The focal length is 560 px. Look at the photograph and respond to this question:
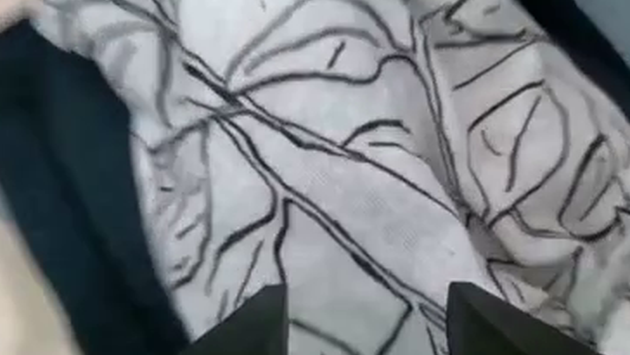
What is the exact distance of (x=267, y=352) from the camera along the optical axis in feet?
0.248

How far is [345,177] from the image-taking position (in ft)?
0.447

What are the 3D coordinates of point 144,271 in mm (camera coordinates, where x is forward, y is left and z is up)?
(161, 50, -27)

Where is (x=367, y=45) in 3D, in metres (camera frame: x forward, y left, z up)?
(0.148, -0.014, 0.034)

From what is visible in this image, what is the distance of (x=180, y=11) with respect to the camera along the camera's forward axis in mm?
154

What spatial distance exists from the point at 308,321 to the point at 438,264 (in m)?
0.034

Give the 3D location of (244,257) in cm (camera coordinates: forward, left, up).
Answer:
(13.9, 1.8, -2.0)

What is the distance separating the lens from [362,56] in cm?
14.7

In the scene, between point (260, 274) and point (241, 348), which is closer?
point (241, 348)

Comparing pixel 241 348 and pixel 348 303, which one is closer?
pixel 241 348

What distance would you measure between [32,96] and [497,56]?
143 mm

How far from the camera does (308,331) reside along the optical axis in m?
0.131

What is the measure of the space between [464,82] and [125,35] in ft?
0.321

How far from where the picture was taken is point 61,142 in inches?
6.80

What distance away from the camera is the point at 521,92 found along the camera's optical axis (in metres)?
0.160

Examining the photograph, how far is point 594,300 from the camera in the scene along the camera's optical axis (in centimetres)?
14.6

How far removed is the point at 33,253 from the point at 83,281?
0.75 inches

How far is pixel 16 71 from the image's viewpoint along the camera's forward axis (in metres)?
0.180

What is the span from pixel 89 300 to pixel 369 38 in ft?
0.365

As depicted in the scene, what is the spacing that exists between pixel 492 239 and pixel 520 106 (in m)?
0.039

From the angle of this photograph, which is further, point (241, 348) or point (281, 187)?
point (281, 187)
